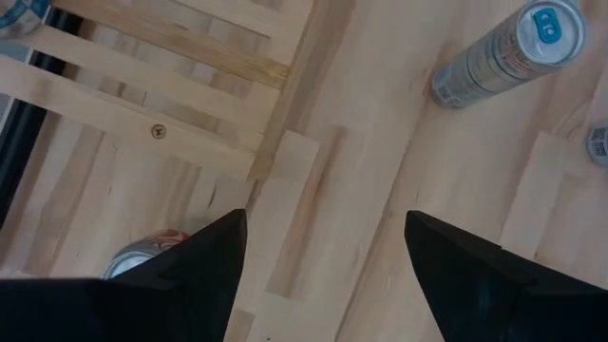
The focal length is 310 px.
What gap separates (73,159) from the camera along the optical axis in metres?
0.331

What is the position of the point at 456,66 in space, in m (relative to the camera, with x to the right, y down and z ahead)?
(0.145, -0.104, 0.295)

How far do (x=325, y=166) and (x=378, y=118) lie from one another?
0.081 m

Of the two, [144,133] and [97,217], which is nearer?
[144,133]

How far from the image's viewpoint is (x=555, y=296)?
0.178ft

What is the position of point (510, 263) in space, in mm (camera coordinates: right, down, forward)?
(46, 20, 69)

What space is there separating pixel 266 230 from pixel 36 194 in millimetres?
251

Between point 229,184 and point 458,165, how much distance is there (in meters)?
0.259

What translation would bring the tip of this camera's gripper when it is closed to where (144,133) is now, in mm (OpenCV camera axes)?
(-101, -42, 62)

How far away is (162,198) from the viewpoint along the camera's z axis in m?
0.334

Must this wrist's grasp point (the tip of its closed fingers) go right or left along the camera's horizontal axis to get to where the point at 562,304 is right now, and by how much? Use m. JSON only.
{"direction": "right", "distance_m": 0.035}

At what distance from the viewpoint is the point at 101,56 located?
0.557 feet

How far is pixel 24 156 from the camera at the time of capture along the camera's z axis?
0.325 metres

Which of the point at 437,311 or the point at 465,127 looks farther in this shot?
the point at 465,127

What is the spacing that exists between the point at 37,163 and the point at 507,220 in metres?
0.529

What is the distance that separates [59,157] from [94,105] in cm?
22.0

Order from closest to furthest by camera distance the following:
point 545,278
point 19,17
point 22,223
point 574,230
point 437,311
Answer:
point 545,278 → point 437,311 → point 19,17 → point 22,223 → point 574,230

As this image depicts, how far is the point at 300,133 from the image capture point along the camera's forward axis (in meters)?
0.342

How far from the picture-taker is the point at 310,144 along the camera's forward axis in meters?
0.343

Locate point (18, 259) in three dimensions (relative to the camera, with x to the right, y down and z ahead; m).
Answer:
(-0.308, 0.092, 0.327)

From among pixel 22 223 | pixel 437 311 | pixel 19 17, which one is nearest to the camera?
pixel 437 311

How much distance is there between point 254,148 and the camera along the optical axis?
0.174 meters

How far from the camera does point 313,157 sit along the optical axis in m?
0.343

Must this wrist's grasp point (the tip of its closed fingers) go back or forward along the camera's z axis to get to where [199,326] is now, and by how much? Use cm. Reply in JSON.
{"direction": "back", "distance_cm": 4.5}

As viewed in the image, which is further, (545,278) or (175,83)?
(175,83)

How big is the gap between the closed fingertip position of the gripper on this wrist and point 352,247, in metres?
0.247
